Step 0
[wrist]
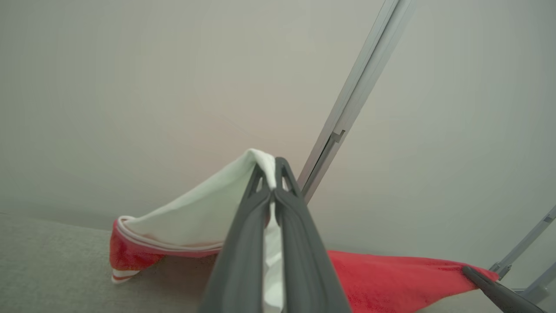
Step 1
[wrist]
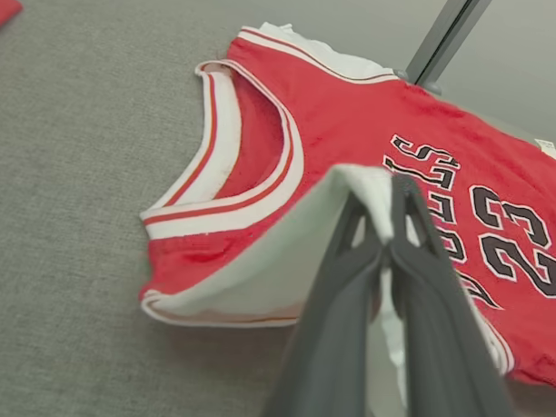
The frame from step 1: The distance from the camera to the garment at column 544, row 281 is 12 in.
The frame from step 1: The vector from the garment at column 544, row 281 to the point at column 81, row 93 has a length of 13 in.
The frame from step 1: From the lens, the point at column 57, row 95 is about 12 in away.
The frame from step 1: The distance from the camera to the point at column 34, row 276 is 9 in.
